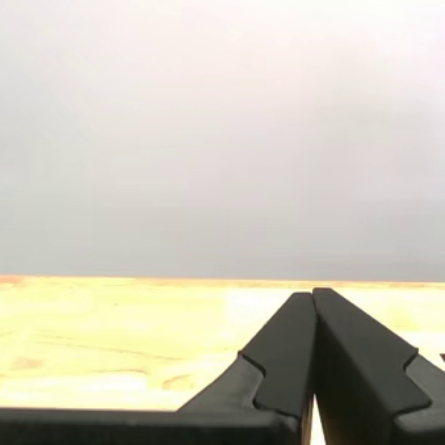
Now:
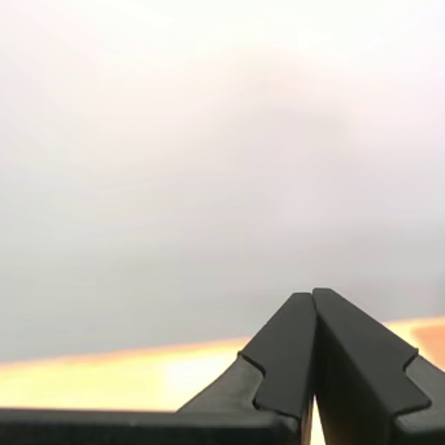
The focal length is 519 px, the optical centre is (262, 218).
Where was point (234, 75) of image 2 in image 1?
[320, 28]
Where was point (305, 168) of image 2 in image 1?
[384, 133]
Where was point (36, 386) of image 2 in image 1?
[101, 296]
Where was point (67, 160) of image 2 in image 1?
[146, 103]
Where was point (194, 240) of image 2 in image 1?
[263, 197]
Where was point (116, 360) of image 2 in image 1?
[180, 282]
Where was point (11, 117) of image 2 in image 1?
[97, 54]
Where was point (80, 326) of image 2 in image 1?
[143, 270]
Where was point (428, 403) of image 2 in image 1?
on the gripper
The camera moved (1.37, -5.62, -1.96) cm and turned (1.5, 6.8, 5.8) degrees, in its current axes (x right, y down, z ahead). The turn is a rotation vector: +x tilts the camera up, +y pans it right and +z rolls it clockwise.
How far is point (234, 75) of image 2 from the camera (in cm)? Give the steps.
Match in image 1: (320, 28)
Lens distortion: small
With the camera's turn undone = (320, 28) rotated by (-1.5, -6.8, -5.8) degrees = (239, 42)
Disparity in y = 42 - 75 = -33 px
Pixels from centre = 42 - 218 = -176 px
Depth = (focal length * move down - pixels from centre * move ahead) / disparity = (519 * (-5.62) - (-176) * (-1.96)) / (-33) = (-2916.78 - 344.96) / (-33) = -3261.74 / (-33) = 98.8 cm
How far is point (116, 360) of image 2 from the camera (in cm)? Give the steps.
Match in image 1: (180, 282)
Lens distortion: small
With the camera's turn undone = (180, 282) rotated by (-1.5, -6.8, -5.8) degrees = (123, 309)
Disparity in y = 309 - 360 = -51 px
Pixels from centre = 309 - 218 = 91 px
Depth = (focal length * move down - pixels from centre * move ahead) / disparity = (519 * (-5.62) - 91 * (-1.96)) / (-51) = (-2916.78 - (-178.36)) / (-51) = -2738.42 / (-51) = 53.7 cm
